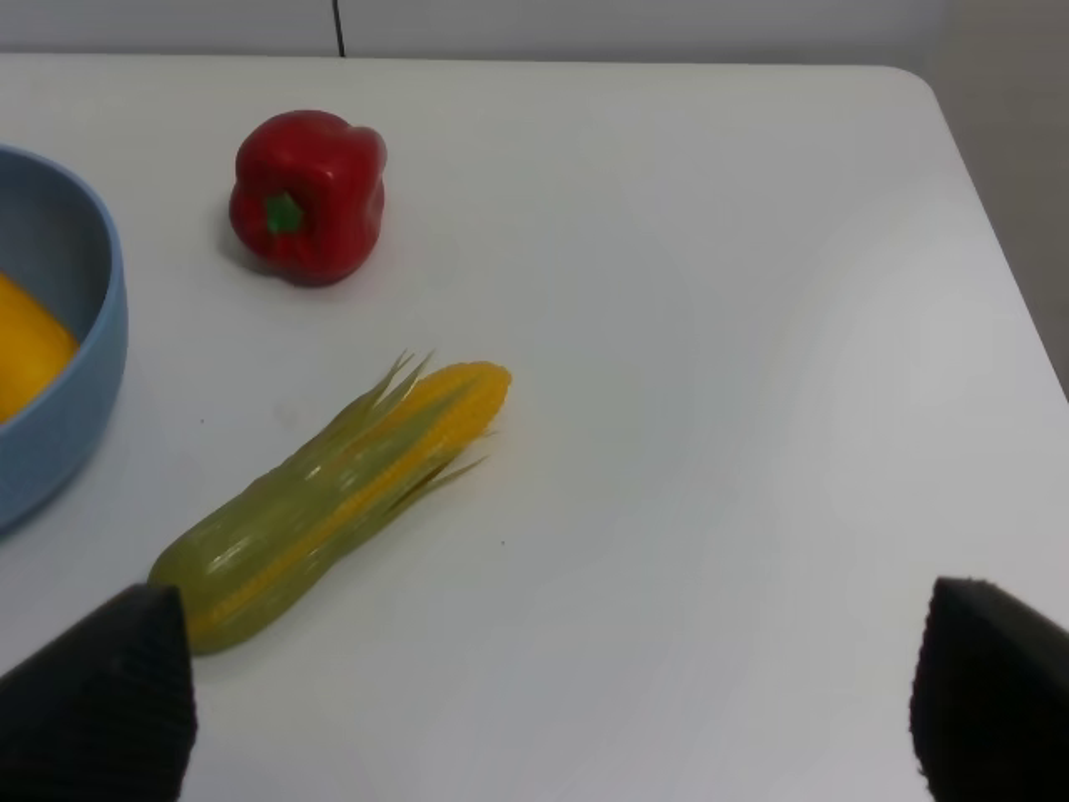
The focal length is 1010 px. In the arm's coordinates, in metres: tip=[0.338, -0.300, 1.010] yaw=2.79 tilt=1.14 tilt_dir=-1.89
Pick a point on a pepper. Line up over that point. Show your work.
Pepper: pixel (308, 194)
Where the gripper would land: below the image
Error right in the image ≈ -0.115 m
Error up in the image ≈ 0.355 m
Image right, in the arm's axes = (cos(yaw), sin(yaw)) = (cos(2.79), sin(2.79)) = (-0.939, 0.344)
Image up, in the arm's axes = (-sin(yaw), cos(yaw)) = (-0.344, -0.939)
Move = error right × image right + error up × image up = -0.115 × (-0.939, 0.344) + 0.355 × (-0.344, -0.939) = (-0.014, -0.373) m
Target = tip + move = (0.338, -0.300) + (-0.014, -0.373) = (0.324, -0.673) m
Distance to move = √((-0.014)² + (-0.373)²) = 0.373 m
Already lined up (within 0.02 m)? 0.373 ≥ 0.02, so no
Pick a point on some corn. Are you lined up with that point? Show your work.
Corn: pixel (324, 512)
Where the gripper would land: below the image
Error right in the image ≈ -0.092 m
Error up in the image ≈ 0.188 m
Image right, in the arm's axes = (cos(yaw), sin(yaw)) = (cos(2.79), sin(2.79)) = (-0.939, 0.344)
Image up, in the arm's axes = (-sin(yaw), cos(yaw)) = (-0.344, -0.939)
Move = error right × image right + error up × image up = -0.092 × (-0.939, 0.344) + 0.188 × (-0.344, -0.939) = (0.022, -0.208) m
Target = tip + move = (0.338, -0.300) + (0.022, -0.208) = (0.360, -0.508) m
Distance to move = √(0.022² + (-0.208)²) = 0.209 m
Lined up (within 0.02 m)? 0.209 ≥ 0.02, so no
